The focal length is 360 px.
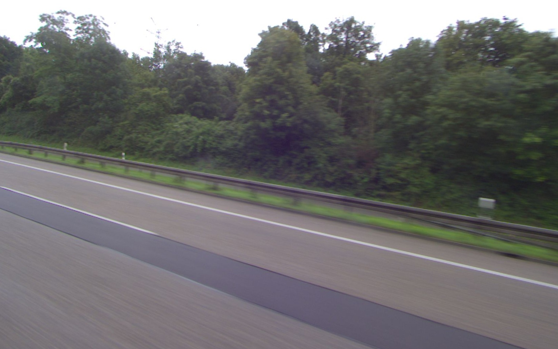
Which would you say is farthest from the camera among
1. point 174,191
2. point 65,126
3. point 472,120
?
point 65,126

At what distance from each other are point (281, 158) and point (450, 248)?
2348 centimetres

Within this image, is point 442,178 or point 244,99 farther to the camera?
point 244,99

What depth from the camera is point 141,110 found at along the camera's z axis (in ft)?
132

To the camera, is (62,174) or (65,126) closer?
(62,174)

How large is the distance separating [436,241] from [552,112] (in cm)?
1985

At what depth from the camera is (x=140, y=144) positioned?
3821cm

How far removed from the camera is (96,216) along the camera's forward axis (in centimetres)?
751

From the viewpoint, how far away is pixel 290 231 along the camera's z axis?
8.92 metres

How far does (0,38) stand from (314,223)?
61.7 meters

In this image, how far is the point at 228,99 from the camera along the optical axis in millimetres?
56025

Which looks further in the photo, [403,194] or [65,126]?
[65,126]

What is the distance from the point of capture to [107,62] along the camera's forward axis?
40.0 meters

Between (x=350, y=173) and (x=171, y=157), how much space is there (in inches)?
719

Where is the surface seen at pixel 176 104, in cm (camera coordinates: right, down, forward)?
(-1375, -909, 4771)

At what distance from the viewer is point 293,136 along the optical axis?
33.0m

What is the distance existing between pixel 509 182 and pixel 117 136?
3727cm

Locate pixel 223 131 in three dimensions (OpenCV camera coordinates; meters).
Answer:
(-5.72, -4.30, 36.71)

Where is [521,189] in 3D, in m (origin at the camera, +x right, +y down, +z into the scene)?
(18.17, 1.07, 27.63)

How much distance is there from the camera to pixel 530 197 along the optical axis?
2564 cm

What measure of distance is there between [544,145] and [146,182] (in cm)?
2432

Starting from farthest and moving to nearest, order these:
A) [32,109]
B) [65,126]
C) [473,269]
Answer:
[32,109] → [65,126] → [473,269]

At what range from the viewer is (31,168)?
1589 cm
